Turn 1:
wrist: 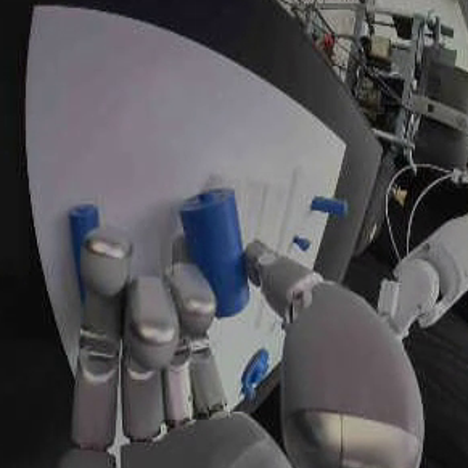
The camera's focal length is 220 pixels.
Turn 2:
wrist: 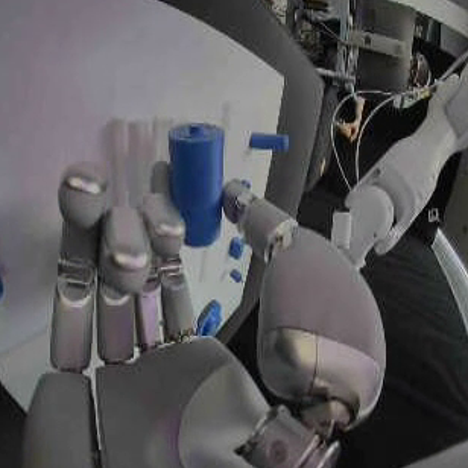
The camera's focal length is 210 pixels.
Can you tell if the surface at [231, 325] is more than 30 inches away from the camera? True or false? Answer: False.
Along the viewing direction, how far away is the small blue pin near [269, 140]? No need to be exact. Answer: 9 inches.
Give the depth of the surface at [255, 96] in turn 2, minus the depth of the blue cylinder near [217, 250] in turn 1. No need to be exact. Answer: 4 inches.
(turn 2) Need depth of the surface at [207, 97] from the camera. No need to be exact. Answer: 7 inches.
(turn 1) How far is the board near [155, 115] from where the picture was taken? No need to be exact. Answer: 5 inches.
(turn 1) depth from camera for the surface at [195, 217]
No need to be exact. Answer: 5 inches.
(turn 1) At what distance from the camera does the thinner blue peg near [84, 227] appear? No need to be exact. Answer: 3 inches.
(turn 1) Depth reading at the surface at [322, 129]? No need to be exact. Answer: 10 inches.
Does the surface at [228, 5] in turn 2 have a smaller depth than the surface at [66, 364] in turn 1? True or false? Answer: False.
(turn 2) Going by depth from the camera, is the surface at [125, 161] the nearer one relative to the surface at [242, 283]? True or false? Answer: True.
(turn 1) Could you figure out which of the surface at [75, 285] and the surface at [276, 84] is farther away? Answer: The surface at [276, 84].
